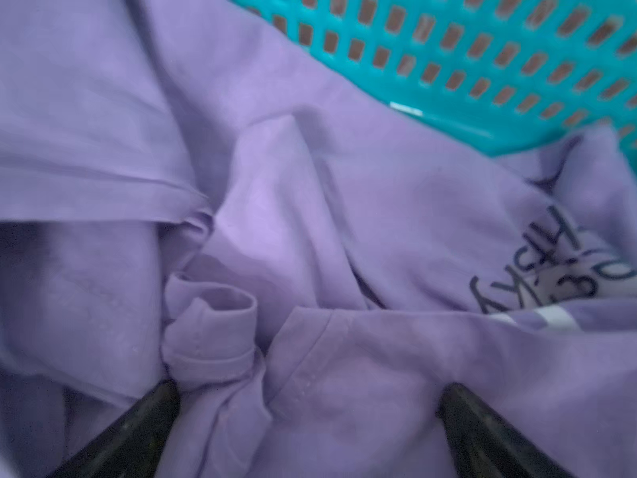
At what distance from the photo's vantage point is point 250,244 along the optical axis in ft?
0.317

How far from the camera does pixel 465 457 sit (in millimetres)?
83

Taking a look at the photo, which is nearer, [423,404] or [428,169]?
[423,404]

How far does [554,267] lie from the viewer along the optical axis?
12.3 centimetres

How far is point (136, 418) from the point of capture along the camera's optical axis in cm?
7.3

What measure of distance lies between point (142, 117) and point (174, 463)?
0.104 meters

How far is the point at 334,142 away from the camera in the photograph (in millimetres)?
122

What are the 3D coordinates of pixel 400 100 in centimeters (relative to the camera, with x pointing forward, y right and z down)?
(13.1, 3.9, -6.2)

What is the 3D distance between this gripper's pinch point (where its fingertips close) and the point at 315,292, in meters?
0.033

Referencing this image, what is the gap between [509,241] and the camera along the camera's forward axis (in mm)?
125

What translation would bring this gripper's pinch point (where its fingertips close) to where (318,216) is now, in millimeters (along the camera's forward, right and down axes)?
(10, 5, -59)

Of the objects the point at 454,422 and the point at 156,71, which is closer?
the point at 454,422

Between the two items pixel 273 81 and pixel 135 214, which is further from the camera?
pixel 273 81

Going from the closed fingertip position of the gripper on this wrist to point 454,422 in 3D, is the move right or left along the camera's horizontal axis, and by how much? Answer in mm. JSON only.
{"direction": "right", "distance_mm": 48}

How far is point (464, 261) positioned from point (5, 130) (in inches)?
6.48

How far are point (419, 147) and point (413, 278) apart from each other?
0.055 metres

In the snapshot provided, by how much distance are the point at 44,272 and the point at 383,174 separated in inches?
4.87

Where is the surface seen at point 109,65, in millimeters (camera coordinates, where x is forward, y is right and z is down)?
(92, -74, -57)

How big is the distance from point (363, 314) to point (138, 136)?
95 millimetres

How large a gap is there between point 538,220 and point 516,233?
0.011 metres

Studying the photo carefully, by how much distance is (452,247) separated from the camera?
0.400ft

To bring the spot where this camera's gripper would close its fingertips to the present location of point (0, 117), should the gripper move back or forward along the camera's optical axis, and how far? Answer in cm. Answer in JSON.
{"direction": "back", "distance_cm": 2.1}

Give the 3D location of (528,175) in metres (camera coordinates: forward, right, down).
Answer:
(0.136, 0.102, -0.029)

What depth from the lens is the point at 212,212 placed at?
104mm

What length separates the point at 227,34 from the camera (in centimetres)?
10.9
